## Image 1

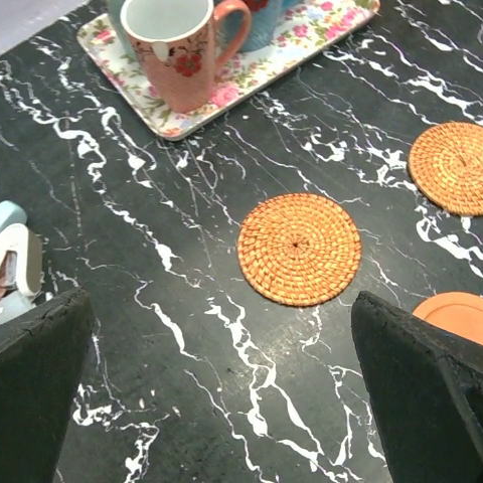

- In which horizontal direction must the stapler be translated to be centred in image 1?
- right
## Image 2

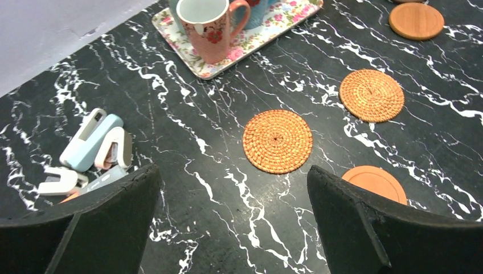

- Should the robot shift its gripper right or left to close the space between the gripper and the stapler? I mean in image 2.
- left
